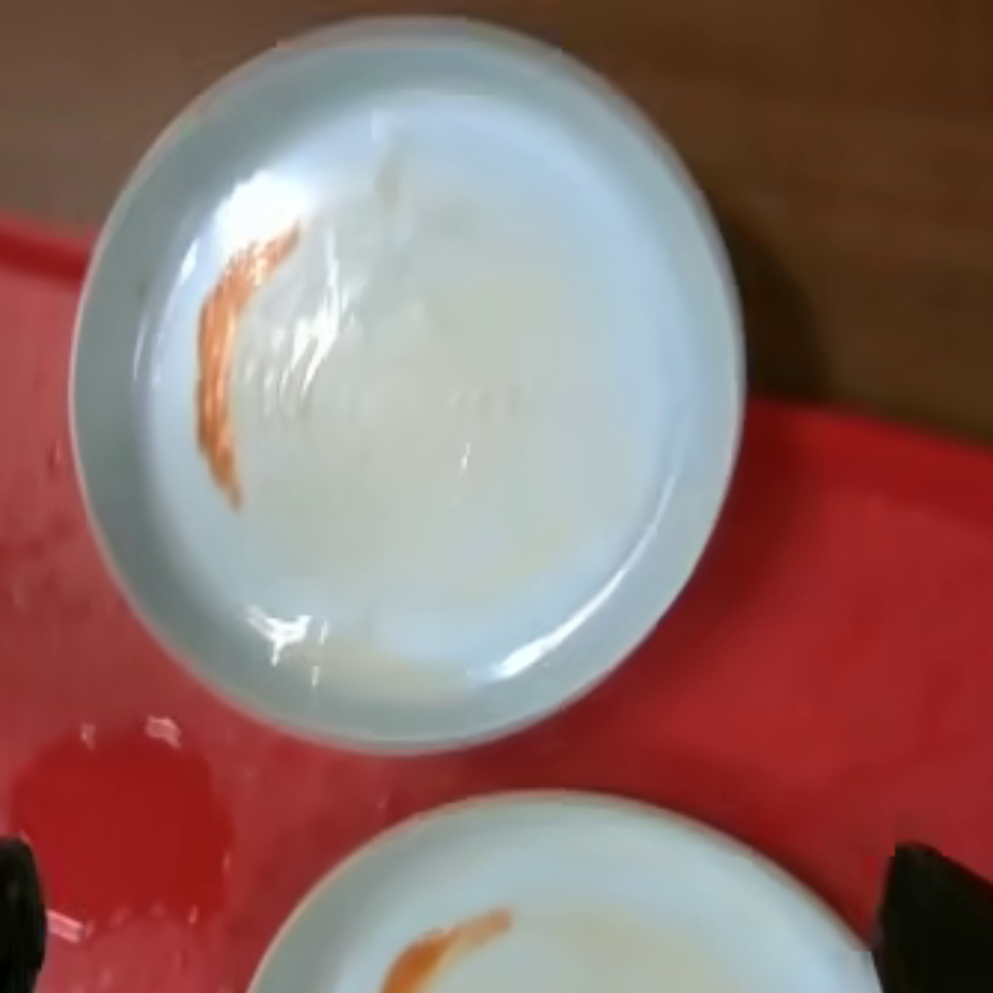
- To grab the tray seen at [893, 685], do I steer left or right? Reply in plain English.
- It's right for the tray.
- How much approach distance remains between the fingertips and the tray? Reply in plain English.
- That'd be 137 mm.
